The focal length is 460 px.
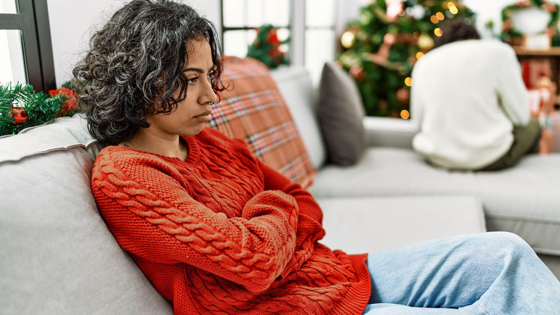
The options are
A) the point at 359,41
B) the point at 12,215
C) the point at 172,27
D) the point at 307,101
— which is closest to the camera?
the point at 12,215

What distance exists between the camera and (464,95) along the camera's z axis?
208cm

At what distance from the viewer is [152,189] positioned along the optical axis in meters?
0.80

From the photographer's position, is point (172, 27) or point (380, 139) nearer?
point (172, 27)

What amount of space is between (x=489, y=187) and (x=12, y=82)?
1.68 meters

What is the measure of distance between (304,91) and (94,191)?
5.12ft

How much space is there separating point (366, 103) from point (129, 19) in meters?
3.12

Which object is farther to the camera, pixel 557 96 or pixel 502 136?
pixel 557 96

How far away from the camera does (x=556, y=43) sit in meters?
3.79

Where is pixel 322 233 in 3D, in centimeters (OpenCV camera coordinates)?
(11, 19, 117)

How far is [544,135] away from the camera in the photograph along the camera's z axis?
7.95 feet

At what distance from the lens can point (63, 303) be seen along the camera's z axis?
72 centimetres

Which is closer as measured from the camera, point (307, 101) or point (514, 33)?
point (307, 101)

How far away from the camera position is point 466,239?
1.01m

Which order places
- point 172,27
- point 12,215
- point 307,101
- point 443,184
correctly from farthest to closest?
point 307,101, point 443,184, point 172,27, point 12,215

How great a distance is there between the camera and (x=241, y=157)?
4.02ft

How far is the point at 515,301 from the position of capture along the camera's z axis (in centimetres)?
88

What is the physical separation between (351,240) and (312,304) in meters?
0.56

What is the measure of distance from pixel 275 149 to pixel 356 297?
794 millimetres

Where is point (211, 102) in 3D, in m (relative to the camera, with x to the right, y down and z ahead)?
(-0.15, -0.12, 0.97)

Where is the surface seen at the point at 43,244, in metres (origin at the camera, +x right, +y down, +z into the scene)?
(-0.38, 0.14, 0.73)

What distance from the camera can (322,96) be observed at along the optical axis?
2234 mm

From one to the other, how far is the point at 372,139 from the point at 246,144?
130 centimetres
